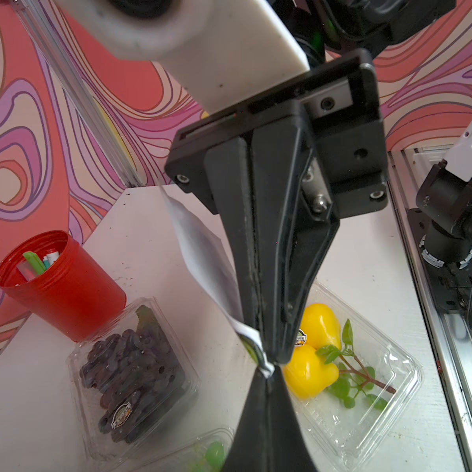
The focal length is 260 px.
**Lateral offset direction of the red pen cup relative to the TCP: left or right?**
left

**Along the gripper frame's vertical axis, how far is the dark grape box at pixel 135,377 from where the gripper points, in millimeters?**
down: 208 millimeters

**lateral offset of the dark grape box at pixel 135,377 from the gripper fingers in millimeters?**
left: 161 millimeters

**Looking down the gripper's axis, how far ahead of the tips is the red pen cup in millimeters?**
256 millimeters

